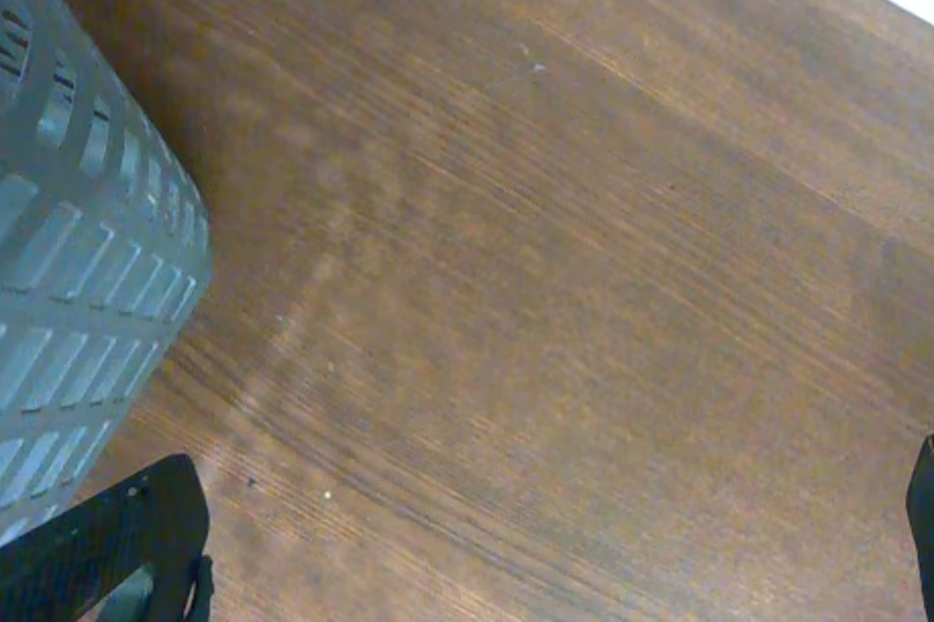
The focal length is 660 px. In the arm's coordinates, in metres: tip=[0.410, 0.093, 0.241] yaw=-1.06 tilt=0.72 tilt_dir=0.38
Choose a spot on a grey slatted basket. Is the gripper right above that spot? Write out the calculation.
Grey slatted basket: at (11, 298)
Spot straight below the gripper: (481, 444)
Gap right in the image ~ -0.133 m
Gap up in the image ~ 0.040 m
Image right, in the arm's axes = (cos(yaw), sin(yaw)) = (cos(-1.06), sin(-1.06)) = (0.489, -0.872)
Image up, in the arm's axes = (-sin(yaw), cos(yaw)) = (0.872, 0.489)
Move = gap right * image right + gap up * image up = -0.133 * (0.489, -0.872) + 0.040 * (0.872, 0.489) = (-0.030, 0.136) m
Target = tip + move = (0.410, 0.093) + (-0.030, 0.136) = (0.380, 0.229) m
Distance to move = sqrt((-0.030)**2 + 0.136**2) = 0.139 m
Lined up (within 0.02 m)? 0.139 >= 0.02, so no
